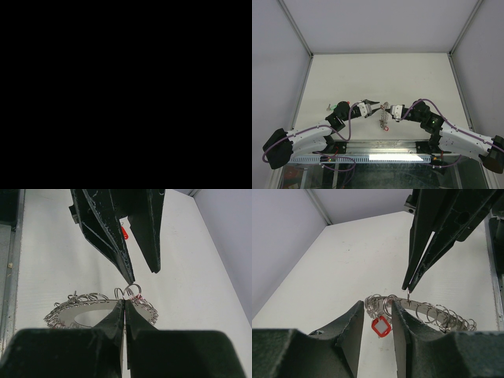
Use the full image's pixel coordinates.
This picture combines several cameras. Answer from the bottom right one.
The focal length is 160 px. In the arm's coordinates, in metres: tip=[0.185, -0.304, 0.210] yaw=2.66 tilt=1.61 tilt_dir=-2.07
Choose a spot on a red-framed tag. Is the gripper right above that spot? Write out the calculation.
Red-framed tag: at (381, 326)
Spot straight below the gripper: (414, 360)
Offset right in the picture: about -0.016 m
Offset up in the picture: about 0.005 m
Picture right, in the arm's axes = (cos(yaw), sin(yaw)) = (cos(2.66), sin(2.66)) = (-0.886, 0.463)
Picture up, in the arm's axes = (-sin(yaw), cos(yaw)) = (-0.463, -0.886)
Move = offset right * picture right + offset up * picture up = -0.016 * (-0.886, 0.463) + 0.005 * (-0.463, -0.886) = (0.012, -0.012) m
Target = tip + move = (0.185, -0.304) + (0.012, -0.012) = (0.197, -0.316) m
Length of the move = sqrt(0.012^2 + (-0.012)^2) = 0.017 m
Lined up (within 0.02 m)? 0.017 < 0.02, so yes
